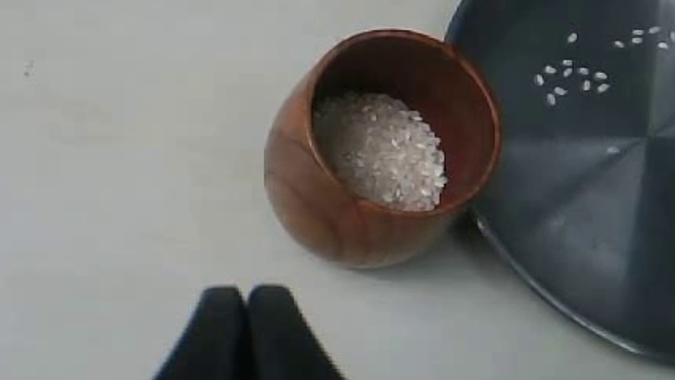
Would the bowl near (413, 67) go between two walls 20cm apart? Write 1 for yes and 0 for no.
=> 1
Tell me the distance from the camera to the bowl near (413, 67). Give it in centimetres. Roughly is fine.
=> 28
